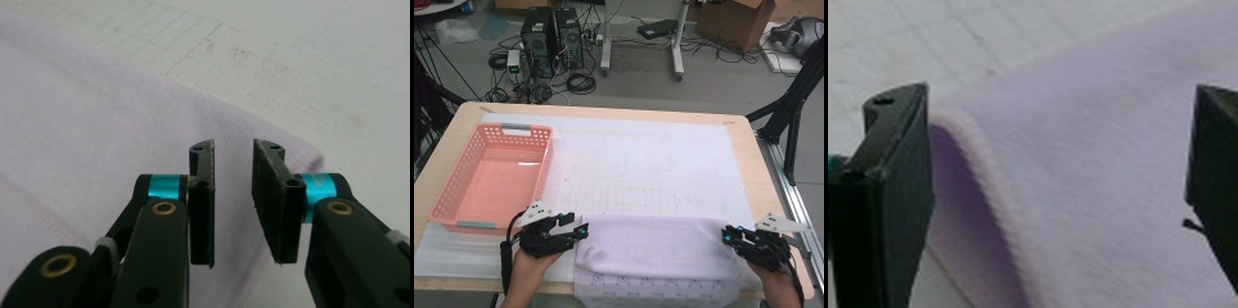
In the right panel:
depth to pixel (x=1022, y=134) (cm): 17.0
depth of pixel (x=1160, y=139) (cm): 19.7
estimated depth of pixel (x=1139, y=183) (cm): 18.1
front-most of pixel (x=954, y=296), pixel (x=1108, y=230): pixel (x=954, y=296)
